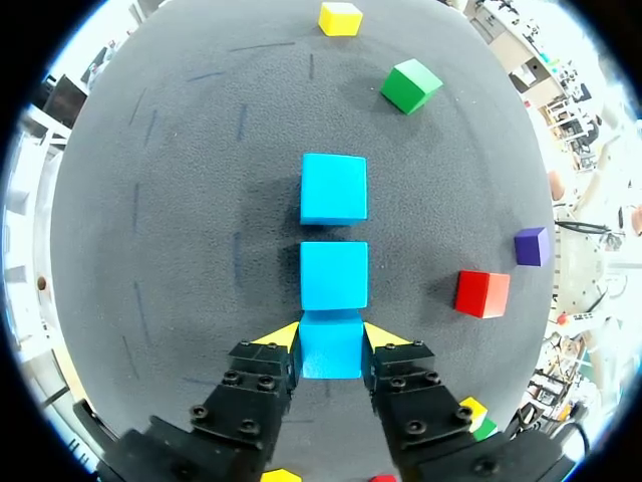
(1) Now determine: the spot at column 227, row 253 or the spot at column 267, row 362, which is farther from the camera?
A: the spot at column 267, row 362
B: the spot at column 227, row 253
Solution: B
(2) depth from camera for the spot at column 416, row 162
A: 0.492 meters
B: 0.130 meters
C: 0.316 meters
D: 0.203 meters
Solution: B
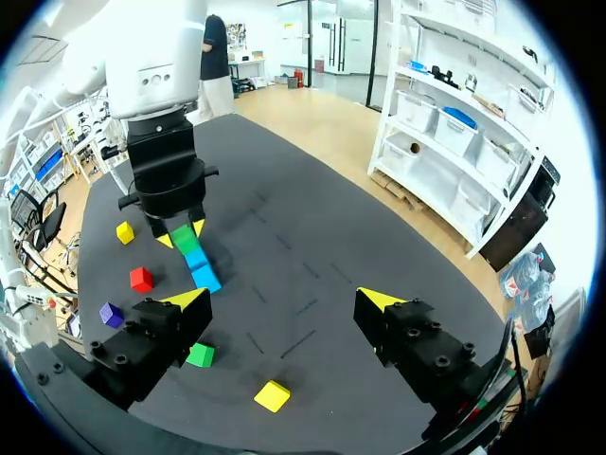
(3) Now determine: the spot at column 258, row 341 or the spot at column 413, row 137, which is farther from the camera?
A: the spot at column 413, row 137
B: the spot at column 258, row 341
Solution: A
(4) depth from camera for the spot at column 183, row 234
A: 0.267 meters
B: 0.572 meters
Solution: A
